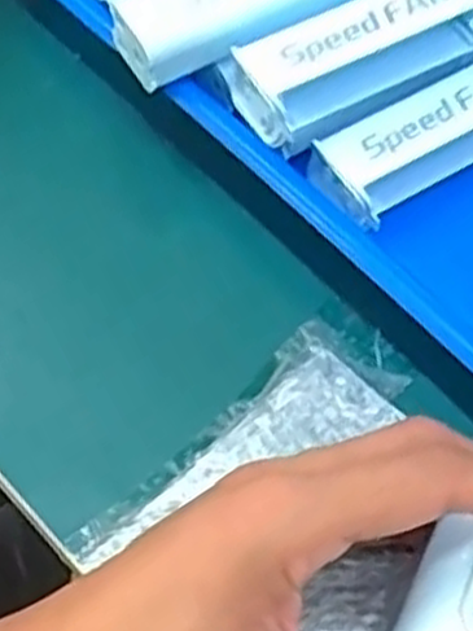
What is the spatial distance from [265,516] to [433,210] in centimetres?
18.4

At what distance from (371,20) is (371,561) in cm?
19.8

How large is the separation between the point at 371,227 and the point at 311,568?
161mm

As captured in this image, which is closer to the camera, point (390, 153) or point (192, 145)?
point (390, 153)

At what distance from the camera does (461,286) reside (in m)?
0.405

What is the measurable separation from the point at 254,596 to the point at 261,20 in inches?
9.01

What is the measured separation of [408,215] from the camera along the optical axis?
39.4 cm

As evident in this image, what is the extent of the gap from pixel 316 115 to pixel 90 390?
0.136 m

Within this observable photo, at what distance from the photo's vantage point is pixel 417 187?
1.297ft

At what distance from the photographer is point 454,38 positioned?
38.9 centimetres

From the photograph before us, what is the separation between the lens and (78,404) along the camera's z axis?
1.224 feet

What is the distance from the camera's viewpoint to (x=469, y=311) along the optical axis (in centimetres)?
40.7

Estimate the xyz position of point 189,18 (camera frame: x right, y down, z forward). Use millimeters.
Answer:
(-18, -112, 379)

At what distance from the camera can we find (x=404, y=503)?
0.258 m

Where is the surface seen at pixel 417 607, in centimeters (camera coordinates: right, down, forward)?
(5.1, 8.2, 27.8)

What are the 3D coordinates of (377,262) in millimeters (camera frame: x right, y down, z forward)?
(55, -21, 390)

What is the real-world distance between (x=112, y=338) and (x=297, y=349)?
0.082 m

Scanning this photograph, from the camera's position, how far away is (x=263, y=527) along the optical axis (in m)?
0.256

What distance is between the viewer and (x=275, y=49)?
14.56 inches
